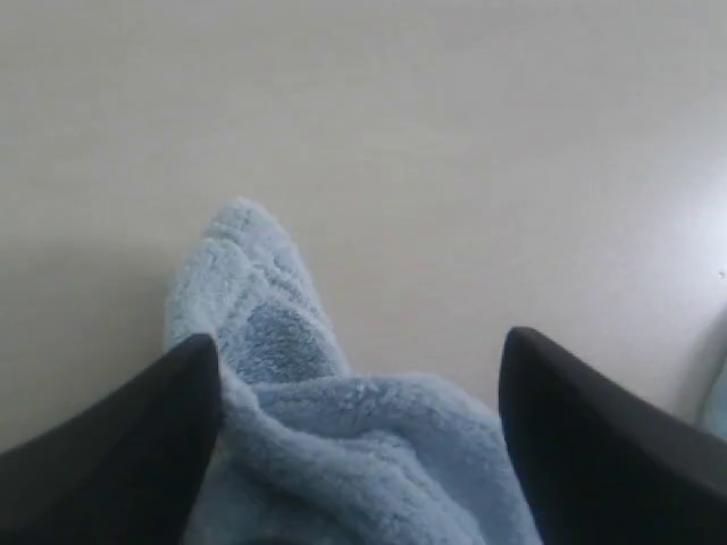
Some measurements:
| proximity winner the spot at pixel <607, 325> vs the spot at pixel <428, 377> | spot at pixel <428, 377> |
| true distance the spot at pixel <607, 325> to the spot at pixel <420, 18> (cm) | 16.7 |
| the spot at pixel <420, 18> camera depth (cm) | 27.1 |
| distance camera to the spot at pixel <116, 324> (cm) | 17.2 |
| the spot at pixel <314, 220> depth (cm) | 21.1 |
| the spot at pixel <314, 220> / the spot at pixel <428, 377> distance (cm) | 7.1 |
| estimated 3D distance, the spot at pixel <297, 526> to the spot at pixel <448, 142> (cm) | 16.7 |
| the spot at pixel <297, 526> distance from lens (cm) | 15.0 |
